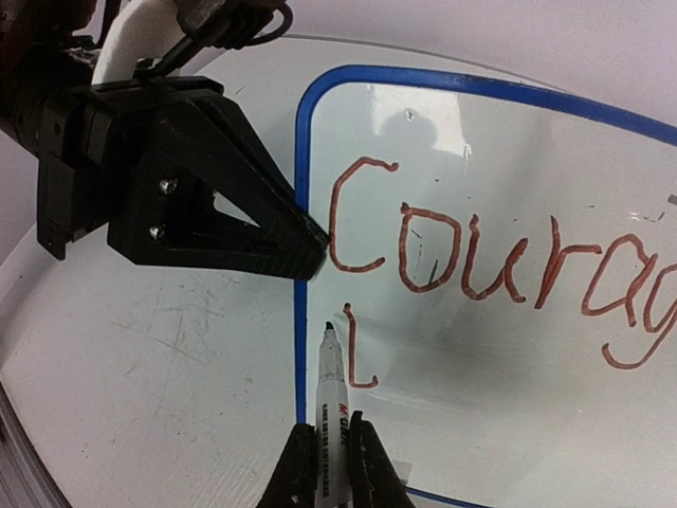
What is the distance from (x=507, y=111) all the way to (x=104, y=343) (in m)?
0.359

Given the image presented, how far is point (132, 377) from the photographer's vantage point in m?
0.273

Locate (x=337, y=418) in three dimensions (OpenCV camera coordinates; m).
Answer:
(0.002, 0.045, 0.094)

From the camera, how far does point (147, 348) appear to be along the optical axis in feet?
0.941

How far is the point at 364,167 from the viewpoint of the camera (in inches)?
4.61

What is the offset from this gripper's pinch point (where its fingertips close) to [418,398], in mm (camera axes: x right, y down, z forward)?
(37, 12, 55)

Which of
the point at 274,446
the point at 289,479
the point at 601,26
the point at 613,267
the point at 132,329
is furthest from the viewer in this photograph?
the point at 601,26

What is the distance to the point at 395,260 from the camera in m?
0.126

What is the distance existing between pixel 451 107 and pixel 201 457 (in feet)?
0.877

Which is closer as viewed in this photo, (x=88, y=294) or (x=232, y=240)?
(x=232, y=240)

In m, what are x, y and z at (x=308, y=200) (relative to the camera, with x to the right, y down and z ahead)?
(-0.008, -0.020, 0.130)

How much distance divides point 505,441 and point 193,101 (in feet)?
0.648

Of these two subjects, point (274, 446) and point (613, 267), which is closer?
point (613, 267)

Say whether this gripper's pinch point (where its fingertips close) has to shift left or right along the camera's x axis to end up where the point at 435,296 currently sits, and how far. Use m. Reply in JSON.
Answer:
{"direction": "right", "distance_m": 0.035}

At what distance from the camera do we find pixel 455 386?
0.138 m

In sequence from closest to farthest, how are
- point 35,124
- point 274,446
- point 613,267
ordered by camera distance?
point 613,267, point 35,124, point 274,446

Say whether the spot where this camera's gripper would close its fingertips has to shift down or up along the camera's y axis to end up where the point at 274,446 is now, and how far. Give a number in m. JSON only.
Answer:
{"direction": "down", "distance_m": 0.082}

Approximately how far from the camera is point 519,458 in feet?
0.458

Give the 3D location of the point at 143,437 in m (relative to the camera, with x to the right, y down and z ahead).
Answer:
(-0.149, 0.146, 0.242)

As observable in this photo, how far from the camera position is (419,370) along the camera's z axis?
0.465 ft

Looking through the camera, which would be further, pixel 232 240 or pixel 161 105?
pixel 232 240

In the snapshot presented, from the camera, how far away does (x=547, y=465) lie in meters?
0.135

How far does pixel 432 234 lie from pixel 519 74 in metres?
0.515

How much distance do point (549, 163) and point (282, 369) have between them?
8.90 inches

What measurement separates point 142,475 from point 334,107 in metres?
0.288

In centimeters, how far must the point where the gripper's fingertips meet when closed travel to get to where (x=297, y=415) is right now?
10.1

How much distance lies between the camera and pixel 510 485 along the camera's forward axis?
0.149m
